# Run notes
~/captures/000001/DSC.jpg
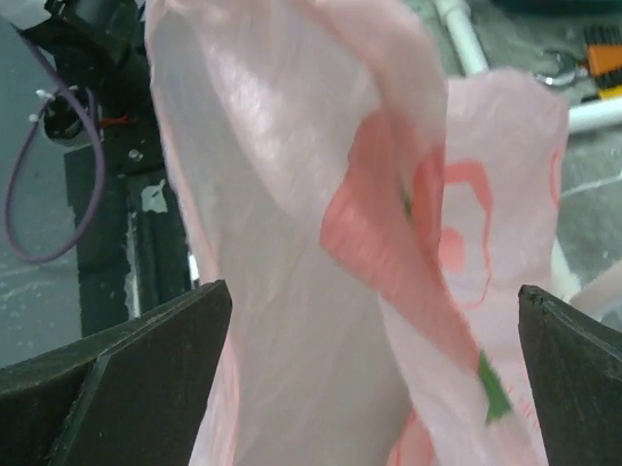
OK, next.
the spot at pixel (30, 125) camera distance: 59.9 centimetres
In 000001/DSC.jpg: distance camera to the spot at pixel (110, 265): 51.4 centimetres
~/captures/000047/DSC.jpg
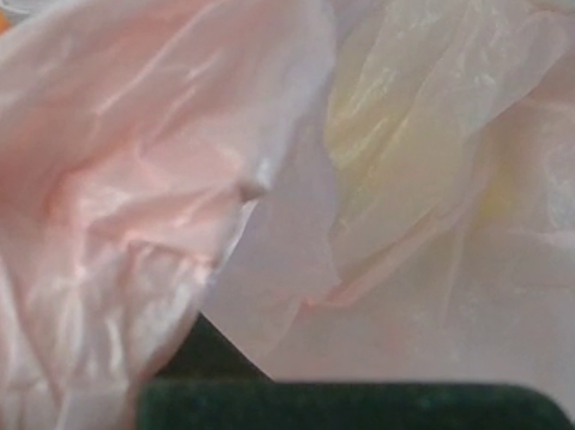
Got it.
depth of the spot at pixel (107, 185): 9.2 centimetres
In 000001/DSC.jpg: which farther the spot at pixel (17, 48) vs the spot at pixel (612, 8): The spot at pixel (17, 48)
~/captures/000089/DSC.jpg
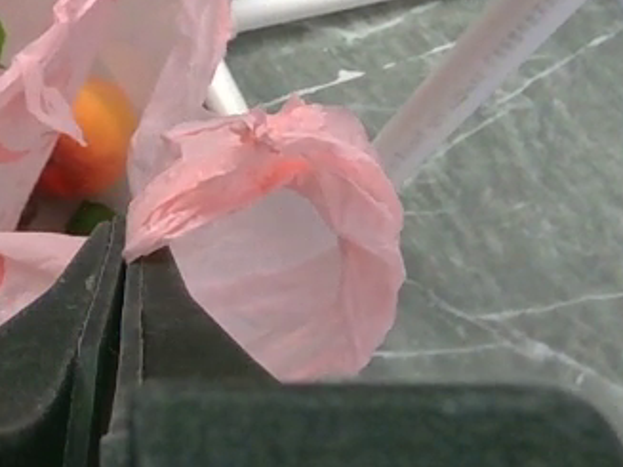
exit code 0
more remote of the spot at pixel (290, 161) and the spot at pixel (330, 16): The spot at pixel (330, 16)
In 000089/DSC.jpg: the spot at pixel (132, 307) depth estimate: 10.2 centimetres
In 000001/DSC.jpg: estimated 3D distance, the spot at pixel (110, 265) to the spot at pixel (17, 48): 32.4 centimetres
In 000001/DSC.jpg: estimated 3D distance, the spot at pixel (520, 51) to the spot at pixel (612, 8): 11.7 centimetres
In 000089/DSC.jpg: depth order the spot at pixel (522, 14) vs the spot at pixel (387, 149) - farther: The spot at pixel (387, 149)
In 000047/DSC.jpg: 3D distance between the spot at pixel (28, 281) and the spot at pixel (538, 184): 22.3 centimetres
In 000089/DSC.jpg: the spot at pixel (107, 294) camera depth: 10.7 centimetres
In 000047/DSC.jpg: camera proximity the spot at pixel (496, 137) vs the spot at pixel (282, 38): The spot at pixel (282, 38)
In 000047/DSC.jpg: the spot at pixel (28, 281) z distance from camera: 8.4 centimetres
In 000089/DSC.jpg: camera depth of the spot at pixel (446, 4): 69.9 centimetres
